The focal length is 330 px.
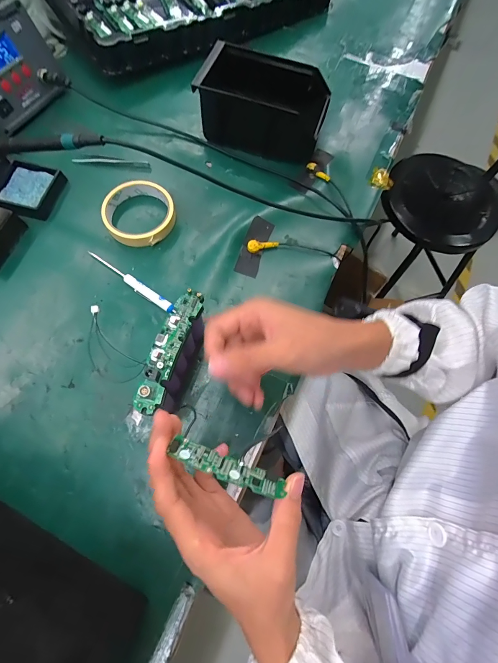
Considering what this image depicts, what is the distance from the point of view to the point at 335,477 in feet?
1.466

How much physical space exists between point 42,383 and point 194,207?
0.284 meters

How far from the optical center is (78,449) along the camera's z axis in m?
0.343

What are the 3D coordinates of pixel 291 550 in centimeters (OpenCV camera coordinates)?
(2.7, 13.8, 20.9)

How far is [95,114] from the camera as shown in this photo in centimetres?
49.1

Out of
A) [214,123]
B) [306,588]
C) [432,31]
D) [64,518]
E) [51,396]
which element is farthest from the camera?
[432,31]

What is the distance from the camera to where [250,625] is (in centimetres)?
22.4

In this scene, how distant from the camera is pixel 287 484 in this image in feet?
0.711

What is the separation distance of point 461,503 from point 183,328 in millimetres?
304

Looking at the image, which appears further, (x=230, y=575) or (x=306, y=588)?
(x=306, y=588)

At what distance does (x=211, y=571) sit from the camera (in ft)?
0.682

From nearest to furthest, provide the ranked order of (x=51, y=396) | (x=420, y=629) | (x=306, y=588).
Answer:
(x=420, y=629)
(x=51, y=396)
(x=306, y=588)

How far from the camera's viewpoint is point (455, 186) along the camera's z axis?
938mm

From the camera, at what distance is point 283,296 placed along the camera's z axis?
0.414 meters

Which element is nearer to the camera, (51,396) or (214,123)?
(51,396)

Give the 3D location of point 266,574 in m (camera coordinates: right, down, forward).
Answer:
(0.011, 0.152, 0.207)

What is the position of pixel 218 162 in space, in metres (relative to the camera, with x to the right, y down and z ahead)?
(-0.043, -0.242, 0.474)

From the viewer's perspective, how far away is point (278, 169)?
471mm

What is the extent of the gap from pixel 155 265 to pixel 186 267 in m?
0.039

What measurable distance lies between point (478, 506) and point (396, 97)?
0.600 m

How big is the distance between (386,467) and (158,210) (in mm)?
455

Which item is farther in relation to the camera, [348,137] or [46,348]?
[348,137]

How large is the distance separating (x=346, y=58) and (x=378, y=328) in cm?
56.6
